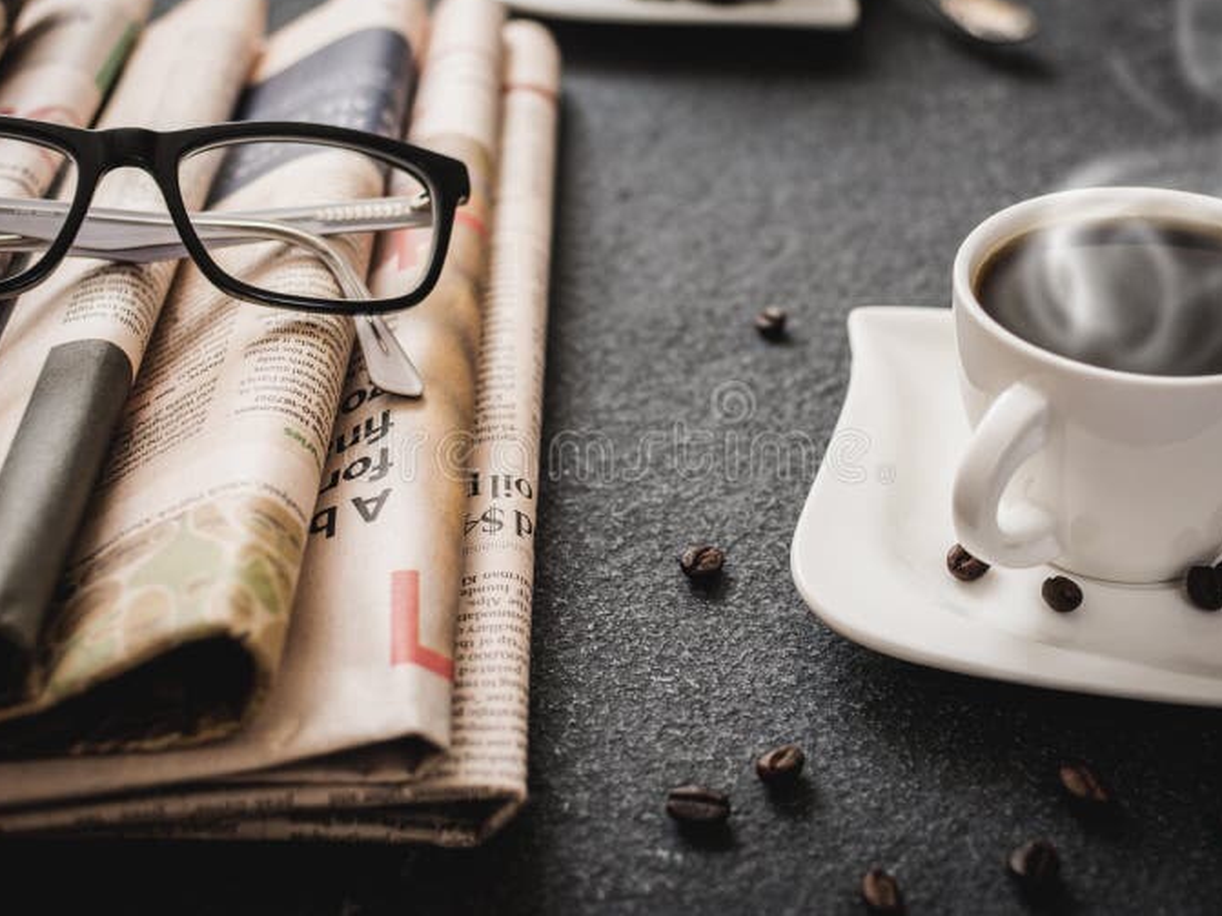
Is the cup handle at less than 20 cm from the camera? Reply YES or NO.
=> NO
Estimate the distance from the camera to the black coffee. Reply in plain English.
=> The distance between the lens and the black coffee is 38.1 cm.
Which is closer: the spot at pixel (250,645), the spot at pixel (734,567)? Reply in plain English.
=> The spot at pixel (250,645) and the spot at pixel (734,567) differ in depth, and the closer of them is the spot at pixel (250,645).
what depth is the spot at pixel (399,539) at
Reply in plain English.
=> From the lens, the spot at pixel (399,539) is about 36.8 cm away.
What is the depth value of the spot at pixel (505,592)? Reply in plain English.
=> Relative to the camera, the spot at pixel (505,592) sits at a depth of 37.5 cm.
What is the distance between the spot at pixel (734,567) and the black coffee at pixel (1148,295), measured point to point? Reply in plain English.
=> Taking depth into account, the spot at pixel (734,567) and the black coffee at pixel (1148,295) are 10.7 cm apart.
